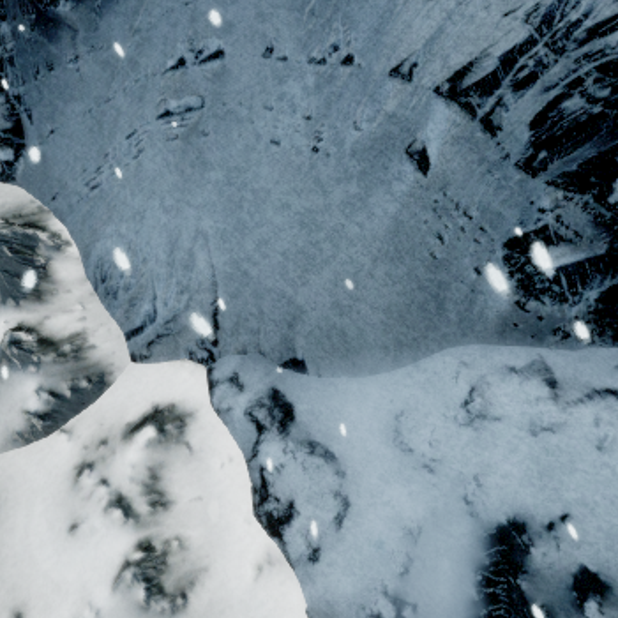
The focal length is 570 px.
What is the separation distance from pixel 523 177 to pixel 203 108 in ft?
8.21

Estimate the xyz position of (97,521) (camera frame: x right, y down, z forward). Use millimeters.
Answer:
(-1358, 1354, 3632)

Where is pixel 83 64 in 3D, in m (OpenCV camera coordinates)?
(-2.06, -2.24, 4.98)

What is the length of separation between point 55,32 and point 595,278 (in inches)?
197

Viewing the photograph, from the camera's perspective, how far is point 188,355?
4.24 meters

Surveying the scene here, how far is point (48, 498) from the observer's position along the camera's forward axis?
154 inches

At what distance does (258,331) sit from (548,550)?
222 cm

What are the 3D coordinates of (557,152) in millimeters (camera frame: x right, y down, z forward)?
(1433, -914, 3300)

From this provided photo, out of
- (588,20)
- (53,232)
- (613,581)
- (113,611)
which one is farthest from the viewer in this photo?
(53,232)

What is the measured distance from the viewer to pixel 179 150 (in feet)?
14.8

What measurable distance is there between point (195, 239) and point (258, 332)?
2.97 ft

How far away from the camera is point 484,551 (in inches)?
131

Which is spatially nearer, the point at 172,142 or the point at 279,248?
the point at 279,248

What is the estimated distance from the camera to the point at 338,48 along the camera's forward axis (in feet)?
13.3

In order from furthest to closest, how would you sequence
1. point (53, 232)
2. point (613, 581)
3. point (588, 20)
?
1. point (53, 232)
2. point (588, 20)
3. point (613, 581)

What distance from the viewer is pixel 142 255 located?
450cm

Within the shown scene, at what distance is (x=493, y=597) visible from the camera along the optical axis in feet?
10.4

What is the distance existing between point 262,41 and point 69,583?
4032 millimetres

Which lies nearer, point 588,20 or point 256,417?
point 588,20

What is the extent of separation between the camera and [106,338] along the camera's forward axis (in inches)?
176

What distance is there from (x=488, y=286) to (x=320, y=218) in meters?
1.22

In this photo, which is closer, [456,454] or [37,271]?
[456,454]

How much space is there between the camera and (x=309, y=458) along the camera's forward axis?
149 inches
